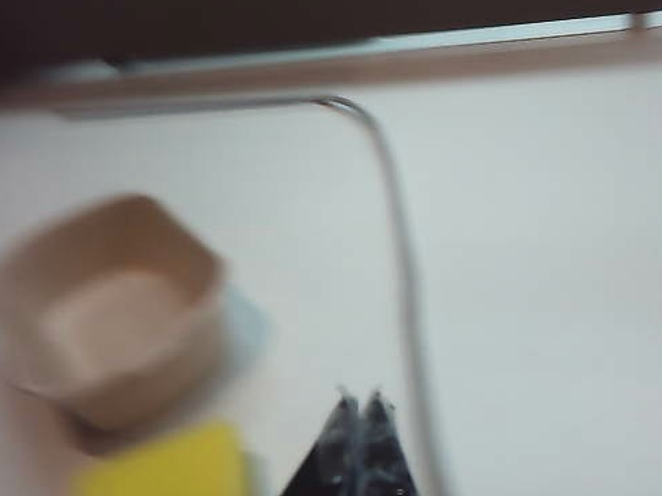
**Question:** For the fingertips to meet the sponge near (170, 462), what sideways, vertical and forward/back shift is required? (in inches) Leave out the unit. Count right and up and forward as positive.
**Answer:** [-3.8, -6.3, 3.7]

**Question:** Would the gripper still be short of the lunch box near (109, 313) after advancing 22 inches in the direction it points? Yes or no?
**Answer:** no

**Question:** Tell me the sideways offset of the lunch box near (109, 313) relative to the end effector. (in inches) Leave out the unit. Count right as positive.
**Answer:** -7.8

